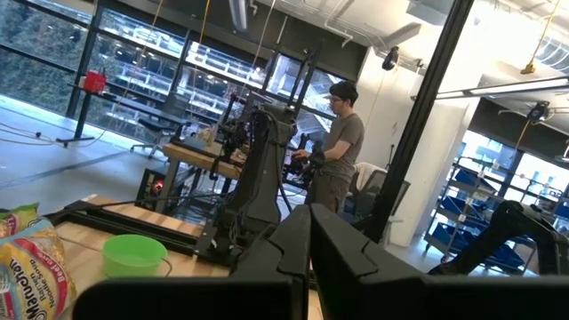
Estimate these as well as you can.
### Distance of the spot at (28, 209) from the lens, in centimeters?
Roughly 43.3cm.

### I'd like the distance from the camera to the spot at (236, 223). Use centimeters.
Roughly 45.5cm.

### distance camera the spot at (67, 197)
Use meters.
Roughly 2.385m.

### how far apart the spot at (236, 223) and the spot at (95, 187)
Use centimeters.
Roughly 290.4cm.

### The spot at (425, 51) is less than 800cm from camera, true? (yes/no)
Yes.

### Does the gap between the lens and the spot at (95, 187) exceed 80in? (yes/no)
Yes.

